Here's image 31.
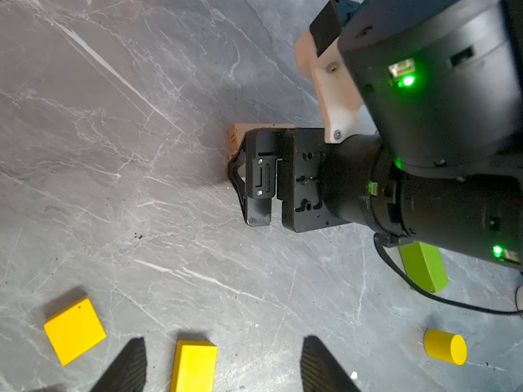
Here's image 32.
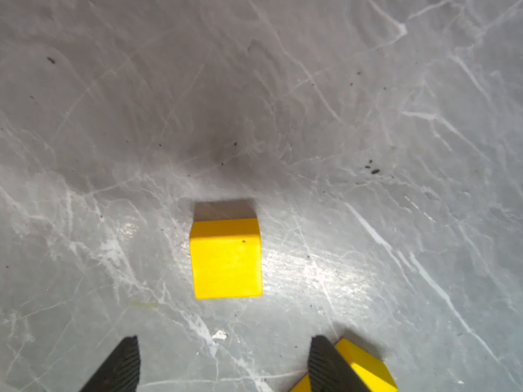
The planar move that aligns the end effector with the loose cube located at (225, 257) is 0.1 cm right and 0.8 cm up.
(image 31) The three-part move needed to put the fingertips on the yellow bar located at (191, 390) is 2.4 cm left, 14.2 cm down and 7.4 cm forward.
